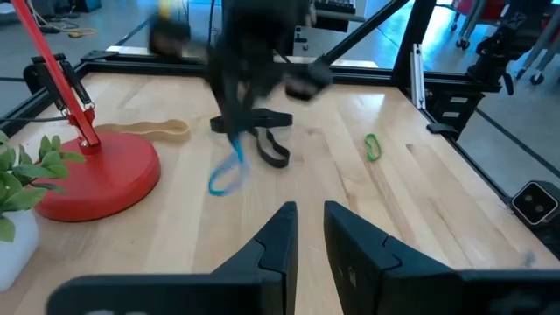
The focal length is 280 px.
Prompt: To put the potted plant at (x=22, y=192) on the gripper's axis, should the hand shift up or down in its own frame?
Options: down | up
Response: down

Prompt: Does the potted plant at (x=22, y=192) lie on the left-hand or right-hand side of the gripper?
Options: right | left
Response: left

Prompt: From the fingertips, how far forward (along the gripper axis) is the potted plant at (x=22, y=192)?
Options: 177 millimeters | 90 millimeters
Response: 90 millimeters

